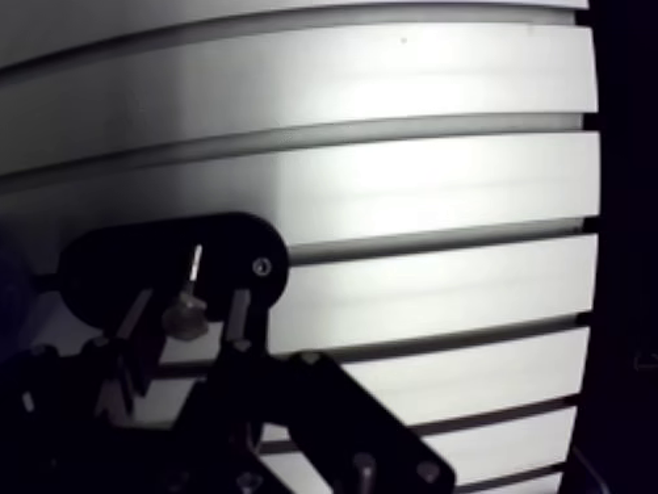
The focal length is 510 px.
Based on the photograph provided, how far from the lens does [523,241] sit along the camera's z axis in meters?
0.22

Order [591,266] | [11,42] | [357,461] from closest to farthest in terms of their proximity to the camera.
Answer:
1. [357,461]
2. [11,42]
3. [591,266]

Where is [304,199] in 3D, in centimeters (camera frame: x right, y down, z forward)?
(-1.0, -2.0, 20.9)

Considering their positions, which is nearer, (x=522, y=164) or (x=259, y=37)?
(x=259, y=37)

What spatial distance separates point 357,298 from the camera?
0.22m

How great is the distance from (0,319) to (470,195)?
0.734ft

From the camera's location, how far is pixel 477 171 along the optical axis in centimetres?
21.1

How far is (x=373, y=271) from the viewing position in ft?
0.72

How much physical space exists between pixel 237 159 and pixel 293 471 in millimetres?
160

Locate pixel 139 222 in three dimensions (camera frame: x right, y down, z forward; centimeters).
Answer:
(-8.1, -1.1, 20.5)

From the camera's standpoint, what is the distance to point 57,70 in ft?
0.61

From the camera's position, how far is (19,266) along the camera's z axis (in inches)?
7.92

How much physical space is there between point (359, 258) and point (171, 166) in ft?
0.29

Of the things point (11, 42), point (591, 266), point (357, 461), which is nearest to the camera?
point (357, 461)

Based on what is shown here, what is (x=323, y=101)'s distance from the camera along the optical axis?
199 millimetres

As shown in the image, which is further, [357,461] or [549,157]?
[549,157]

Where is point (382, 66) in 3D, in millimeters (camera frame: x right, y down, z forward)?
(23, -74, 197)

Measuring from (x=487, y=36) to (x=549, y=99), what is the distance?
40mm

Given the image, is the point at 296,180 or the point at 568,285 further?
the point at 568,285

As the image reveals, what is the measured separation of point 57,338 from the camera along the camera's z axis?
21.6 cm

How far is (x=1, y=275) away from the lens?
19.7cm

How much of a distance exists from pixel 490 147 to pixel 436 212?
0.123 ft

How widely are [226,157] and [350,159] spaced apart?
5.1 centimetres
